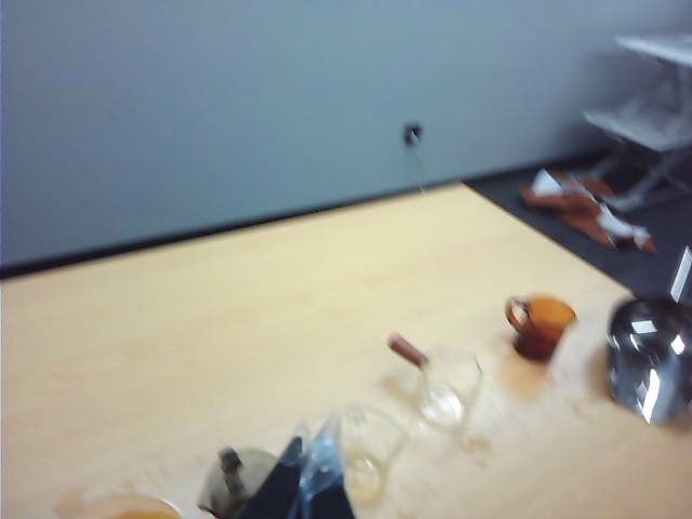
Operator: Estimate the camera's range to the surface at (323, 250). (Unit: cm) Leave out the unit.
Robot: 73
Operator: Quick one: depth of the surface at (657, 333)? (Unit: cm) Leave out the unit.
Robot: 60
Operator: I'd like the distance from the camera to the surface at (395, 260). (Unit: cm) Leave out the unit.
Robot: 73
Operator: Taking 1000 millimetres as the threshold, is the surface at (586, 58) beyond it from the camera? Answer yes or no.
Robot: yes
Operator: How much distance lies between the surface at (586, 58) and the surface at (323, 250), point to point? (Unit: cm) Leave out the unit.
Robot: 248
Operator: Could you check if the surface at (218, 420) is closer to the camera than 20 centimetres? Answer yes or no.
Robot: no
